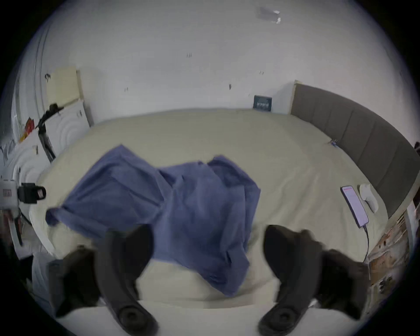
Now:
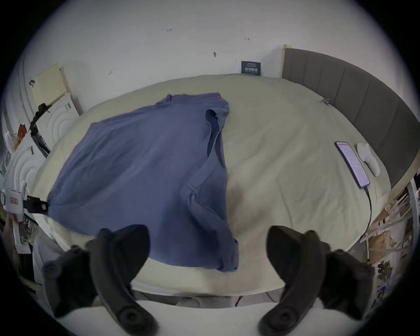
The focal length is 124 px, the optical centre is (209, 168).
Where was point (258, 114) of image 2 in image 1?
[277, 163]
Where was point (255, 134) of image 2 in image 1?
[276, 187]
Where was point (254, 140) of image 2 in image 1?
[276, 192]
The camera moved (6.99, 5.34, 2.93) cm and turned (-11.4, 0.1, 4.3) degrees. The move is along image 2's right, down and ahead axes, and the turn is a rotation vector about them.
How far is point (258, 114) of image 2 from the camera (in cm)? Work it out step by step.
Match in image 1: (277, 163)
Lens distortion: too large to triangulate
Depth by eye ≈ 32.1 cm
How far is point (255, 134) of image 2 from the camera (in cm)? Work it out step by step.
Match in image 1: (276, 187)
Lens distortion: too large to triangulate
Depth by eye ≈ 26.6 cm
